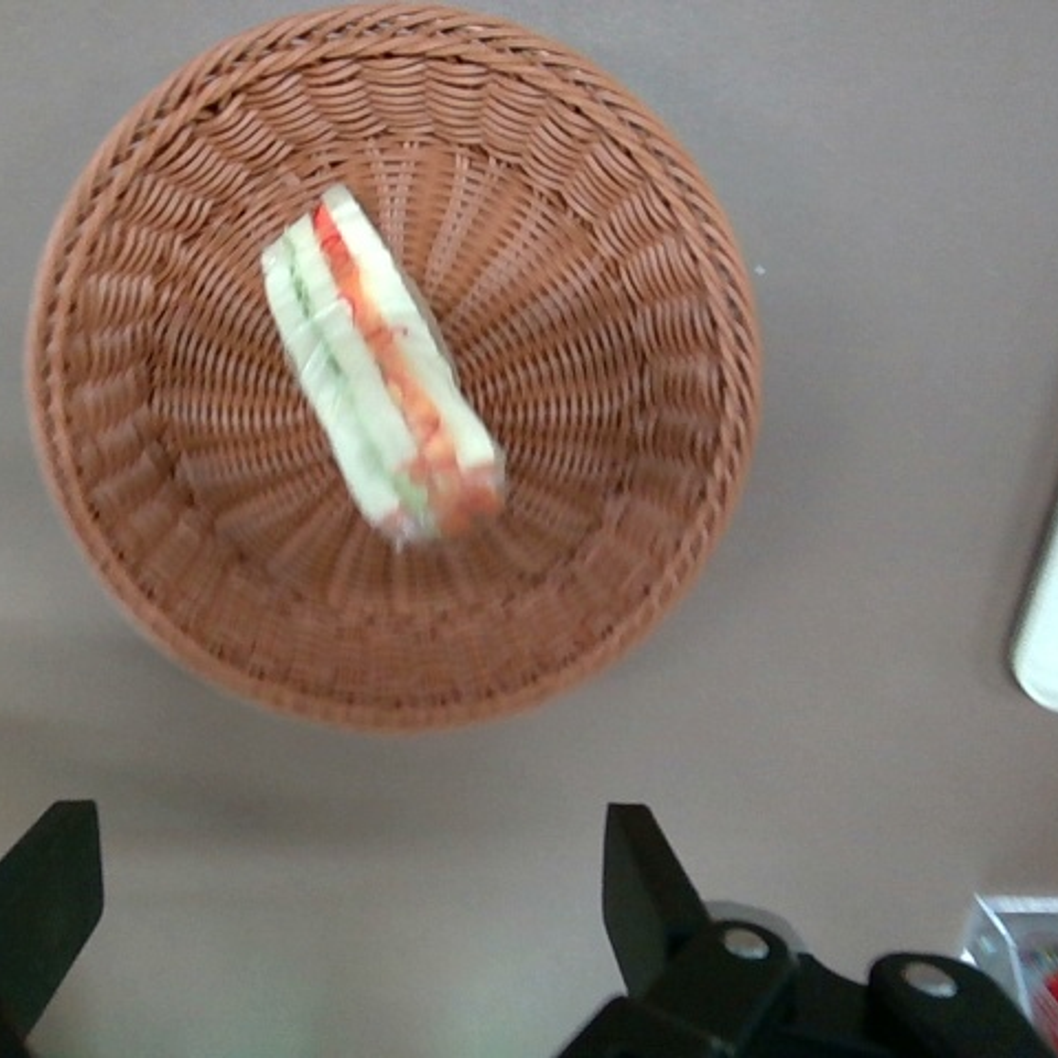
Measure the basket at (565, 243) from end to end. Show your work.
Physical span ≈ 28.6 cm
Opposite edges: (216, 47), (570, 682)
Apparent span = √((570 - 216)² + (682 - 47)²) = 727 px
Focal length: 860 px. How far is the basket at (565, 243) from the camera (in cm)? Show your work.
Distance from the camera = focal length · physical span / apparent span = 860 · 28.6 / 727 = 33.8 cm
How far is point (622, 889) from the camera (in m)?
0.132
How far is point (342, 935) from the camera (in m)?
0.521
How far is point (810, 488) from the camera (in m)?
0.406
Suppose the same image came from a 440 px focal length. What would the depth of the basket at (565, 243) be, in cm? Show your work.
Distance from the camera = focal length · physical span / apparent span = 440 · 28.6 / 727 = 17.3 cm
